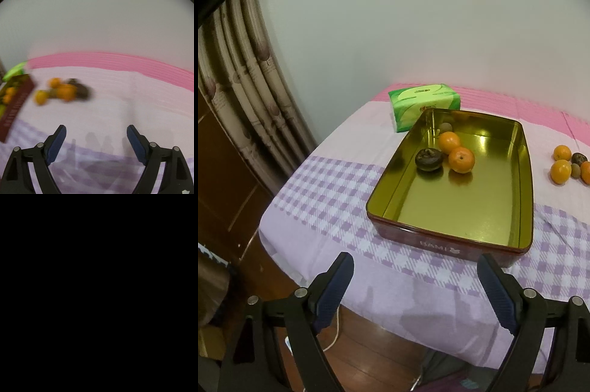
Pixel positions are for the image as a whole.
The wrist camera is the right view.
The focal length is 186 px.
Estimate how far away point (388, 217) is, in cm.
24.0
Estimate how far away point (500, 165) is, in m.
0.273
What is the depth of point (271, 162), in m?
0.805
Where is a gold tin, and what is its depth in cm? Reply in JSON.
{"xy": [525, 193], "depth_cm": 20.7}
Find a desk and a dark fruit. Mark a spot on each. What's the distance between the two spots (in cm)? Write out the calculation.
Desk: pixel (342, 193), depth ≈ 27.9 cm
Dark fruit: pixel (428, 159), depth ≈ 26.4 cm
Gap across the image ≈ 14.3 cm
Depth gap = 27.9 - 26.4 = 1.5 cm
Straight-line distance = √(gap across the image² + depth gap²) = √(14.3² + 1.5²) = 14.4 cm
